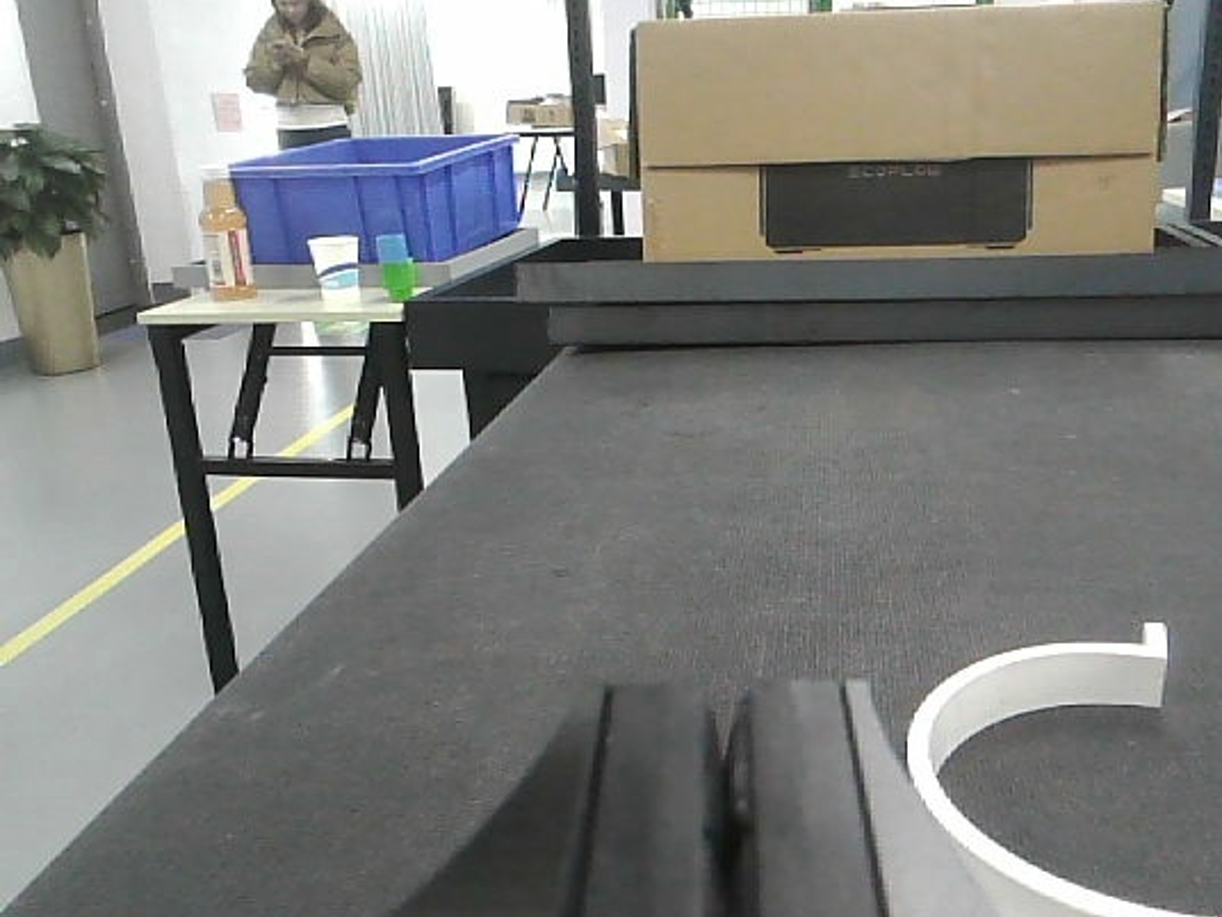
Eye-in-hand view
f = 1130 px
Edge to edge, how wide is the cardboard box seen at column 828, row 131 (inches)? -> roughly 8.3 inches
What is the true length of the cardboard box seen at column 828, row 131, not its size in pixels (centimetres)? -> roughly 45.8 centimetres
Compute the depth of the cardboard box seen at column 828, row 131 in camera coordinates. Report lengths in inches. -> roughly 40.1 inches
